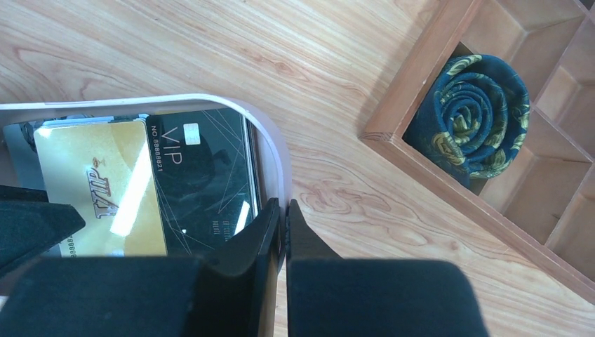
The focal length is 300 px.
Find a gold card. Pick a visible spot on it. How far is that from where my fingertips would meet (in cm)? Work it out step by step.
Where the fingertips would meet: at (282, 206), depth ≈ 14.9 cm
Gold card: at (93, 154), depth ≈ 15.7 cm
Forward = object depth − fingertip depth = 15.7 − 14.9 = 0.8 cm
Right of the fingertips ≈ -10.0 cm
Down from the fingertips ≈ -2.6 cm
Total distance = √(forward² + right² + down²) = √(0.8² + (-10.0)² + (-2.6)²) = 10.4 cm
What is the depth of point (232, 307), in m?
0.050
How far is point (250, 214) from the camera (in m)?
0.162
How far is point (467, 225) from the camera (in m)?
0.286
